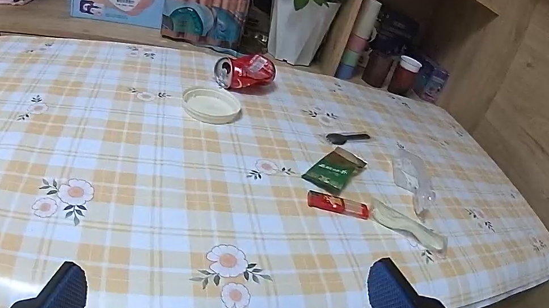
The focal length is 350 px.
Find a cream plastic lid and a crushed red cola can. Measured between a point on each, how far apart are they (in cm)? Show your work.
Cream plastic lid: pixel (206, 103), depth: about 54.9 cm
Crushed red cola can: pixel (250, 71), depth: about 60.8 cm
Offset across the image: about 10.3 cm
Depth offset = 60.8 - 54.9 = 5.9 cm
Straight-line distance = sqrt(offset across the image^2 + depth offset^2) = sqrt(10.3^2 + 5.9^2) = 11.9 cm
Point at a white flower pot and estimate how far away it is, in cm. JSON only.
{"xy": [298, 32], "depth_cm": 80.3}
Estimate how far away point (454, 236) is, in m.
0.43
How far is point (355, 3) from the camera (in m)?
0.72
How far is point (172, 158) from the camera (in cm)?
42.7
